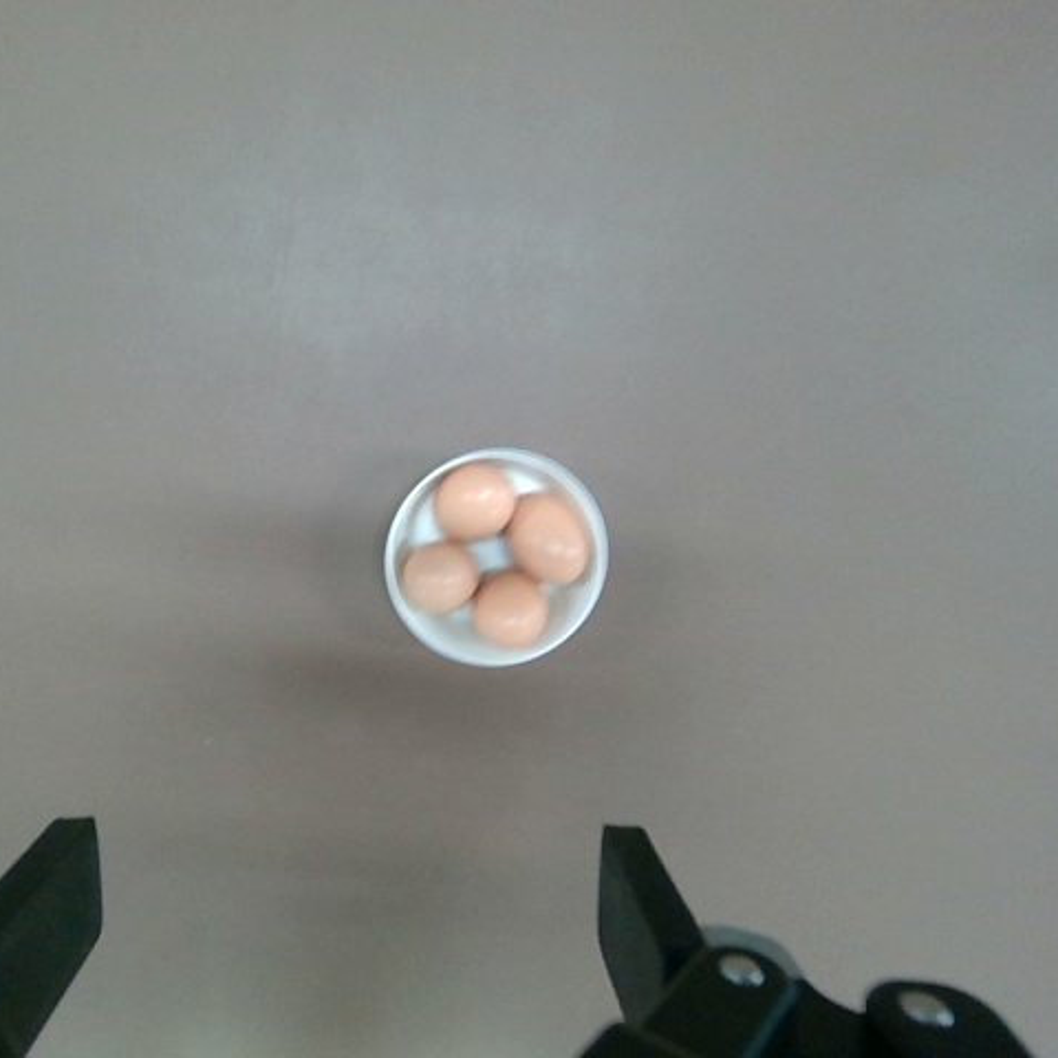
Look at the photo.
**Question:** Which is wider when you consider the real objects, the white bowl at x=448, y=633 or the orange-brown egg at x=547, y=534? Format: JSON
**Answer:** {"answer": "white bowl"}

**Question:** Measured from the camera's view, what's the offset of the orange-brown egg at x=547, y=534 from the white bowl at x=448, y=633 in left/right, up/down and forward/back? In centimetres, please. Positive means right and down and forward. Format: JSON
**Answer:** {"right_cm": 5.4, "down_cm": -5.6, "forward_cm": -1.6}

